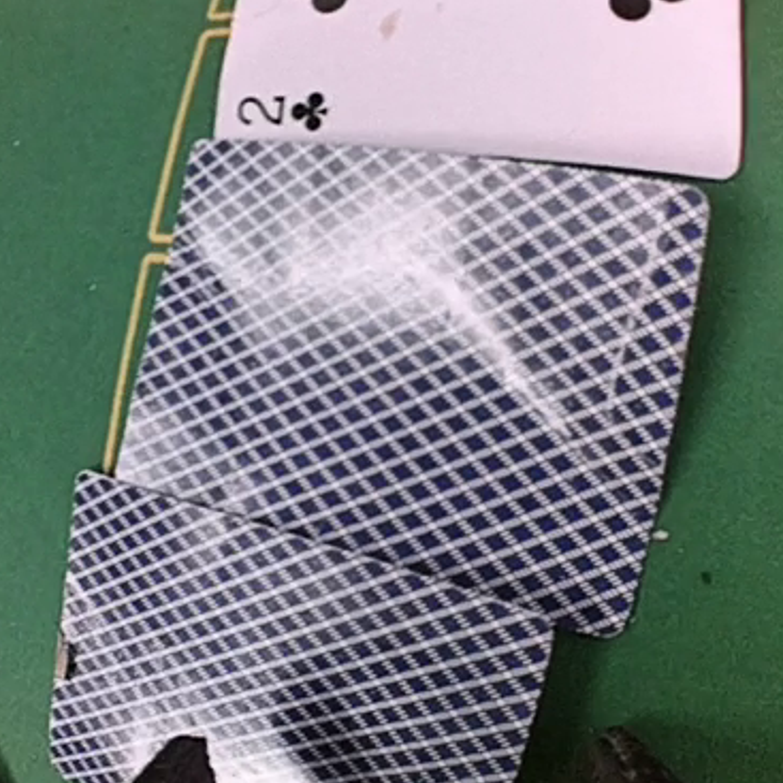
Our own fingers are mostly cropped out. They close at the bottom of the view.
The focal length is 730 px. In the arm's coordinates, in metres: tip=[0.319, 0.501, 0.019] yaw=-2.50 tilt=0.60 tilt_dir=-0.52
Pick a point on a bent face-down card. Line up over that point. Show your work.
Bent face-down card: at (412, 363)
Spot straight below the gripper: (406, 758)
Gap right in the image ~ 0.002 m
Gap up in the image ~ 0.057 m
Image right, in the arm's axes = (cos(yaw), sin(yaw)) = (cos(-2.50), sin(-2.50)) = (-0.801, -0.598)
Image up, in the arm's axes = (-sin(yaw), cos(yaw)) = (0.598, -0.801)
Move = gap right * image right + gap up * image up = 0.002 * (-0.801, -0.598) + 0.057 * (0.598, -0.801) = (0.032, -0.047) m
Goal = tip + move = (0.319, 0.501) + (0.032, -0.047) = (0.351, 0.454) m
Length of the move = sqrt(0.032**2 + (-0.047)**2) = 0.057 m
Lined up already (within 0.02 m)? 0.057 >= 0.02, so no
